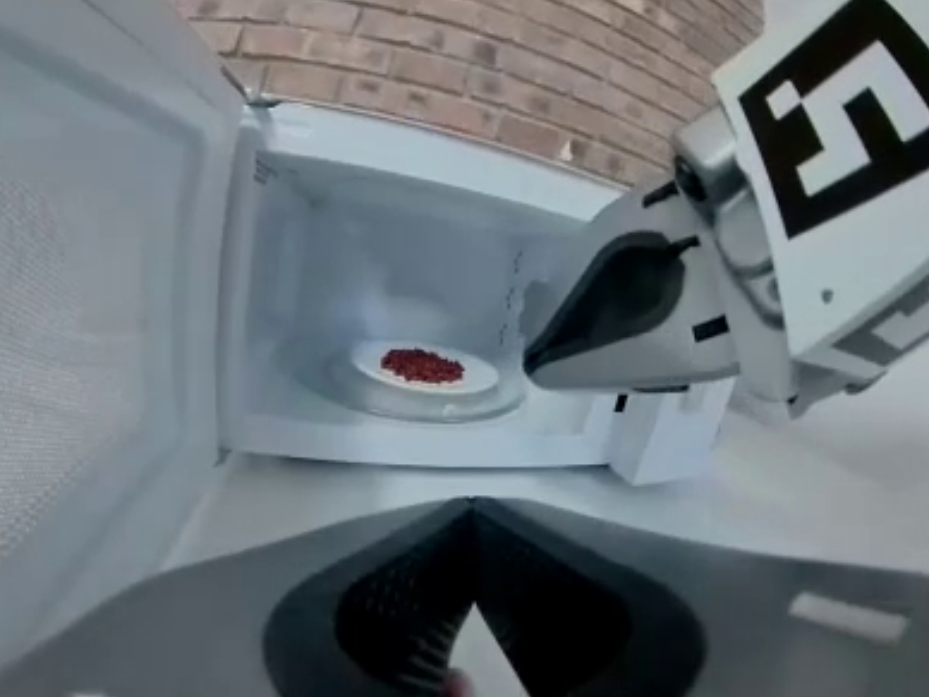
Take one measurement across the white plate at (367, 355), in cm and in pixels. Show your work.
Actual span ≈ 15.4 cm
Edges: (349, 358), (499, 377)
Span in pixels = sqrt((499 - 349)^2 + (377 - 358)^2) = 151 px
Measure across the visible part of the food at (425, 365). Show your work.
Actual span ≈ 8.4 cm
Edges: (381, 362), (462, 369)
Span in pixels = sqrt((462 - 381)^2 + (369 - 362)^2) = 81 px
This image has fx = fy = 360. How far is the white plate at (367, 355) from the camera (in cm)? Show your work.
Distance = focal length * actual span / span in pixels = 360 * 15.4 / 151 = 36.7 cm
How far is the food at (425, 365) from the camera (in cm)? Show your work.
Distance = focal length * actual span / span in pixels = 360 * 8.4 / 81 = 37.3 cm
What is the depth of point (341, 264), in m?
0.455
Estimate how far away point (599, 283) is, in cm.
16.1
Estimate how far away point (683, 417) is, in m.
0.292
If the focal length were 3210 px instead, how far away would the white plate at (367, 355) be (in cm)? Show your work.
Distance = focal length * actual span / span in pixels = 3210 * 15.4 / 151 = 327.4 cm
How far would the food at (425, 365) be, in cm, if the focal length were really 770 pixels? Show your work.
Distance = focal length * actual span / span in pixels = 770 * 8.4 / 81 = 79.9 cm
